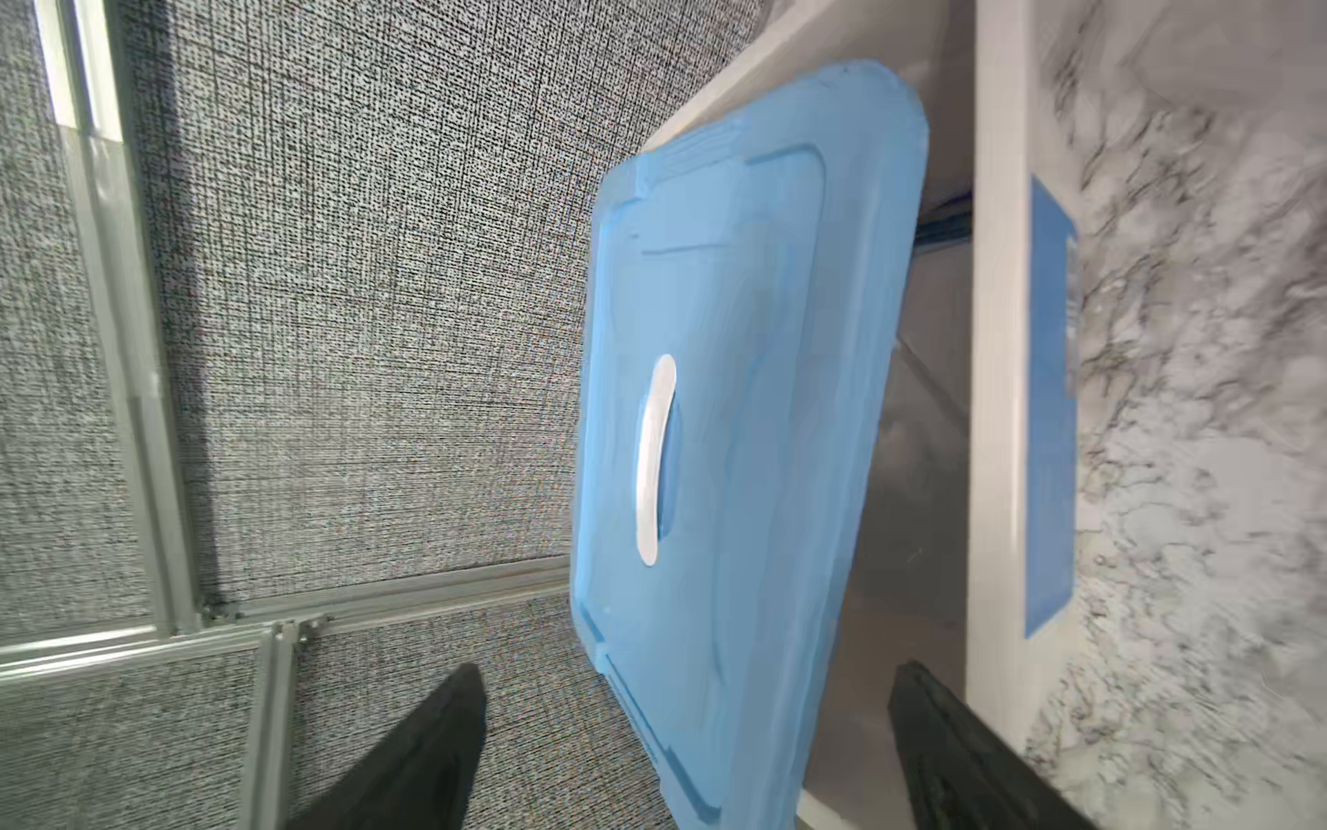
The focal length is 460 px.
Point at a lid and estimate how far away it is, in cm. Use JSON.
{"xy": [753, 226], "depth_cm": 19.9}
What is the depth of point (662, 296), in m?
0.262
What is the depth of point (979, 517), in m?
0.140
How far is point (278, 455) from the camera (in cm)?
50.2
